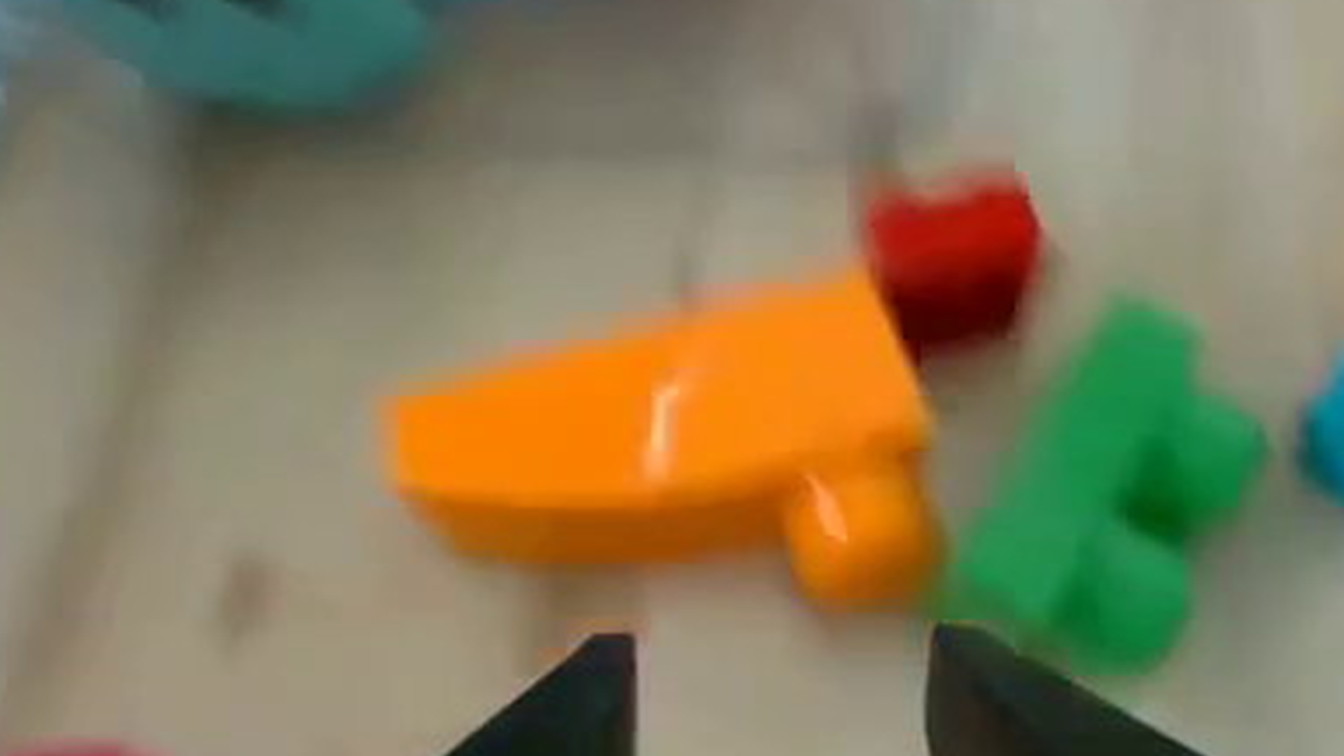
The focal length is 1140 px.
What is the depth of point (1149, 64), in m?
0.27
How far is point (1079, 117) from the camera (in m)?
0.26
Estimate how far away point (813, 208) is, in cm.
25.8
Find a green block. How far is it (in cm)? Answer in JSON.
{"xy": [1097, 484], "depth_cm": 19.0}
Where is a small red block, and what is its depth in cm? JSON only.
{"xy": [953, 250], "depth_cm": 21.2}
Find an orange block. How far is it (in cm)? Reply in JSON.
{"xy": [663, 449], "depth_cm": 20.1}
